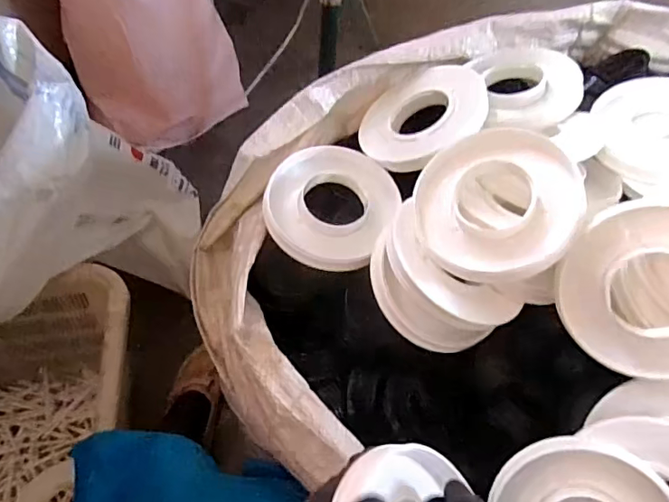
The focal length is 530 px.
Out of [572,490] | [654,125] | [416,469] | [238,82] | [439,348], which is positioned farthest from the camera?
[238,82]

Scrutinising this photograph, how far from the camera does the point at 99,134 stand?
2.413 feet

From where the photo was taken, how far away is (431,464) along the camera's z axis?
329 mm

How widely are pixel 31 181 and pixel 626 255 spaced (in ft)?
2.072

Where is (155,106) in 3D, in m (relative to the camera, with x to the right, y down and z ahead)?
(-0.386, -0.314, 1.143)

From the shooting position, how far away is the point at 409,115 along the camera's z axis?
53.9 centimetres

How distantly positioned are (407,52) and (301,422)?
1.246 feet

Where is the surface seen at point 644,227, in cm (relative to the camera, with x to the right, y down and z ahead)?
(22.1, -1.7, 37.8)

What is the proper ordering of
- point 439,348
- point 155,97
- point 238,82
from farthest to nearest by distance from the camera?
point 238,82 > point 155,97 > point 439,348

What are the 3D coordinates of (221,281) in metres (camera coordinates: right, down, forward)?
(-0.113, 0.030, 0.526)

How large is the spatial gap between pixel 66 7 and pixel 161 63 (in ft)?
0.724

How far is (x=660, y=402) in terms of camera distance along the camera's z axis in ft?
1.326

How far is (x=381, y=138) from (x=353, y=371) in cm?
23.4

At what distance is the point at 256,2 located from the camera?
1.572m

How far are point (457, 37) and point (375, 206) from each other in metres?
0.214

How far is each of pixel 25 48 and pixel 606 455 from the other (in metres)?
0.762

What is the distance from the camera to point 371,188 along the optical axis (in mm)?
509

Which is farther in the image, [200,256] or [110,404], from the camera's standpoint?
[110,404]

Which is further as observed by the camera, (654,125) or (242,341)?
(654,125)

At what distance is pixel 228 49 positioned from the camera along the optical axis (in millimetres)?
1278

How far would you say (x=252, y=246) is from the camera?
47.0 centimetres

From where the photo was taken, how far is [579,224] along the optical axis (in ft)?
1.285

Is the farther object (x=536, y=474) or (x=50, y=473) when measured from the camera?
(x=50, y=473)
